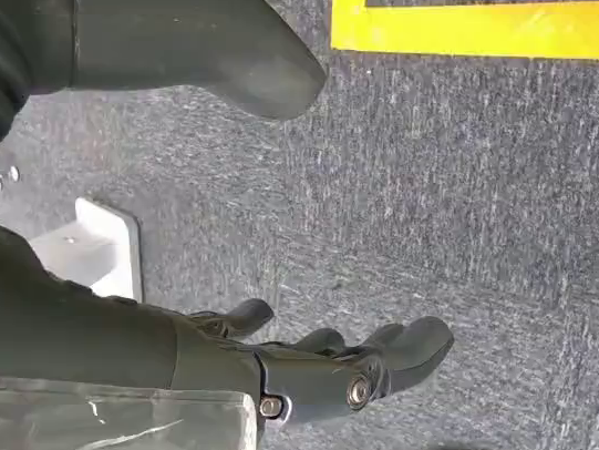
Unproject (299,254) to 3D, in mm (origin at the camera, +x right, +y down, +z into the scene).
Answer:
(1, 52, 853)

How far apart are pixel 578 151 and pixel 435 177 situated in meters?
0.181

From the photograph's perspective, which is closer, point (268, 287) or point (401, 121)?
point (401, 121)

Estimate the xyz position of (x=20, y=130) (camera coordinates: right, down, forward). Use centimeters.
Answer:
(-83.7, -28.5, 146.8)

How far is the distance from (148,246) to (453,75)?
0.826 m

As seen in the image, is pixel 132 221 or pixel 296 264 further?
pixel 132 221

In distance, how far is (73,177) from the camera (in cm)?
132.3

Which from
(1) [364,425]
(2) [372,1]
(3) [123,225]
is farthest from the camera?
(3) [123,225]

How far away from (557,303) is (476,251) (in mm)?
116

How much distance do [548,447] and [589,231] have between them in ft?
1.018

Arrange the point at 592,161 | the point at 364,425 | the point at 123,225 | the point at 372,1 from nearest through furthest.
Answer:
the point at 592,161
the point at 372,1
the point at 364,425
the point at 123,225

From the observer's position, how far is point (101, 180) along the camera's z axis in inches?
48.58

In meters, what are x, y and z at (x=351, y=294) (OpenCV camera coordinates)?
(0.087, 0.115, 0.796)

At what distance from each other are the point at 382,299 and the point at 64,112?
996mm

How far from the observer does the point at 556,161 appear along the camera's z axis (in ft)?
1.767

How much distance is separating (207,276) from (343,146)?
1.530ft

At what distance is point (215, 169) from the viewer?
944mm

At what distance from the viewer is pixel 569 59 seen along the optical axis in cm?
50.3

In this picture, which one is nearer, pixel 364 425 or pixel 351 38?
pixel 351 38

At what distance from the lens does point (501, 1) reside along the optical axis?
0.535 m

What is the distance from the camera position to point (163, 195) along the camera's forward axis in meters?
1.076

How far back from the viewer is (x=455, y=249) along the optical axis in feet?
2.142

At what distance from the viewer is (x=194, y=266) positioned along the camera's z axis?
3.491 feet
